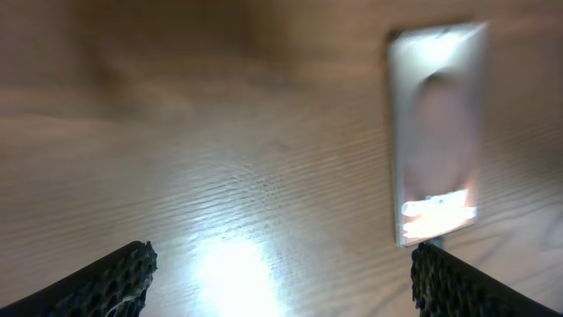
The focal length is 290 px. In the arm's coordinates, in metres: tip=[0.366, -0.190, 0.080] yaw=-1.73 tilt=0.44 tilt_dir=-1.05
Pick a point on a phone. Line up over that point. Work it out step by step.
Phone: pixel (436, 53)
Going straight down, the gripper lands at: (233, 187)
Error right in the image ≈ 0.148 m
Error up in the image ≈ 0.088 m
Image right, in the arm's axes = (cos(yaw), sin(yaw)) = (cos(-1.73), sin(-1.73)) = (-0.159, -0.987)
Image up, in the arm's axes = (-sin(yaw), cos(yaw)) = (0.987, -0.159)
Move = error right × image right + error up × image up = 0.148 × (-0.159, -0.987) + 0.088 × (0.987, -0.159) = (0.063, -0.160) m
Goal = tip + move = (0.366, -0.190) + (0.063, -0.160) = (0.429, -0.350) m
Length of the move = √(0.063² + (-0.160)²) = 0.172 m
Lined up to begin with (within 0.02 m)? 0.172 ≥ 0.02, so no
